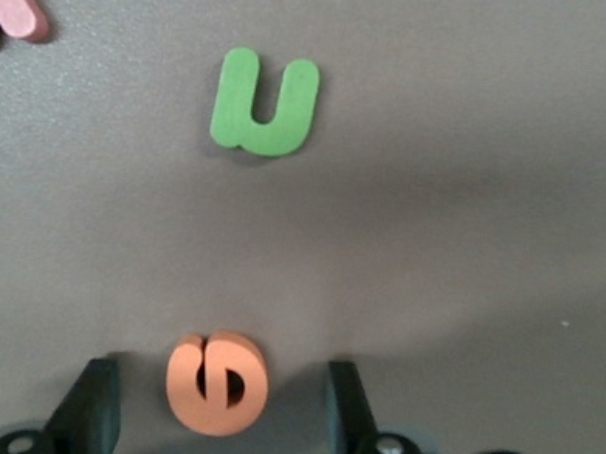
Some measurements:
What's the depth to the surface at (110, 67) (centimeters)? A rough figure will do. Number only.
14
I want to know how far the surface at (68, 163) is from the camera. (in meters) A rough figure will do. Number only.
0.15
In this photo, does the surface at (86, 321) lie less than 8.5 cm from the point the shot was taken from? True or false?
false
